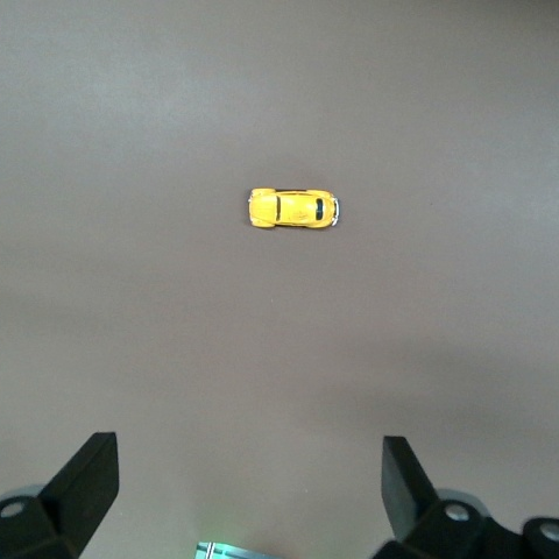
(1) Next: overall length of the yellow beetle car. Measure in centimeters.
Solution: Roughly 10.8cm.
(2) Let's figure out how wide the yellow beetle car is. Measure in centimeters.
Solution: Roughly 4.2cm.
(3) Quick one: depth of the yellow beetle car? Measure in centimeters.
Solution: Roughly 53.8cm.
